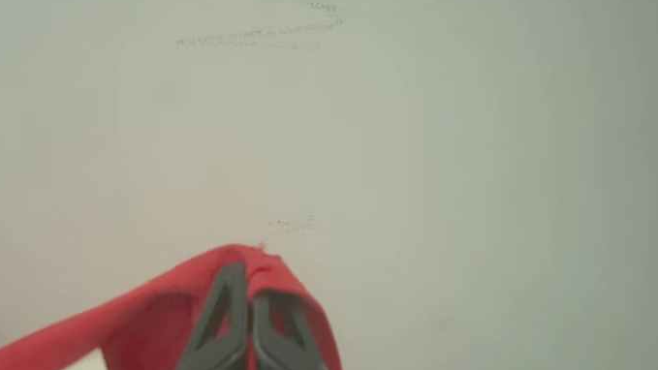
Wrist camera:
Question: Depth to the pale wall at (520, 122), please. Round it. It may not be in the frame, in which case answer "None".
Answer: 0.30 metres

